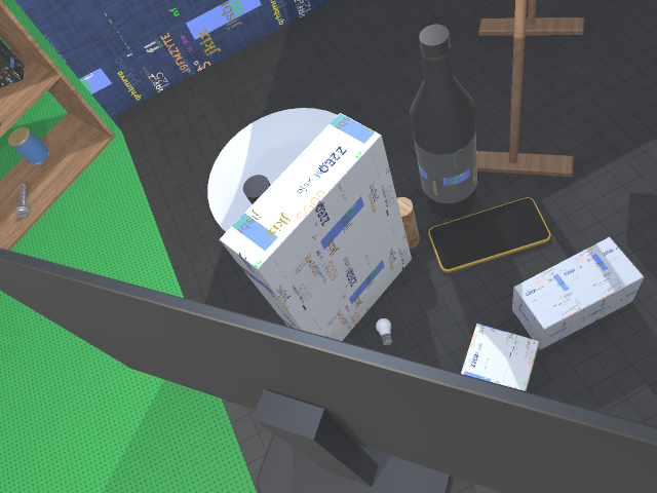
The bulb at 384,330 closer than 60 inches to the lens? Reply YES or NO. YES
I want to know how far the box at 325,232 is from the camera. It's 24.7 inches away.
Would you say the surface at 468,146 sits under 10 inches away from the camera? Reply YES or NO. NO
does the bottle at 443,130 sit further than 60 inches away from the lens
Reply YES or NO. NO
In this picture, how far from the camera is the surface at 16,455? The camera is 59.9 inches from the surface at 16,455.
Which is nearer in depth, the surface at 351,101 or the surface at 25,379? Looks like the surface at 351,101.
